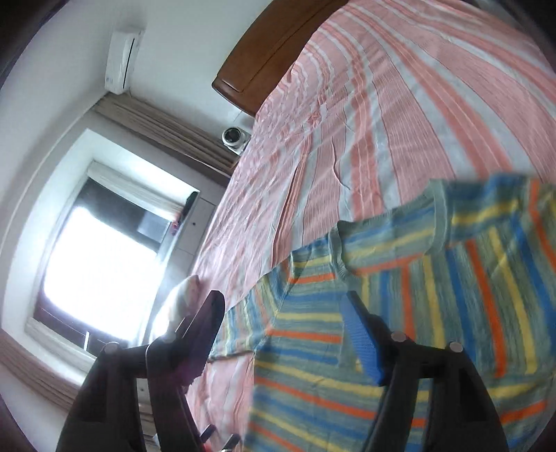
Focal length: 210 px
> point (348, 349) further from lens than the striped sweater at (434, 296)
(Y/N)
Y
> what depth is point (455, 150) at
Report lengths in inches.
7.0
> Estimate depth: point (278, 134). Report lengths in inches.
32.4
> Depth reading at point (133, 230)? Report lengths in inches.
92.7
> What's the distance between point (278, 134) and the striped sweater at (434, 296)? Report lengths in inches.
33.3
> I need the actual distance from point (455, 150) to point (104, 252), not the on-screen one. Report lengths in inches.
124.4
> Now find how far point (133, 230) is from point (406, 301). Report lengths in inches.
119.6
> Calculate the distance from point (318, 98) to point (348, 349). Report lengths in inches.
31.9
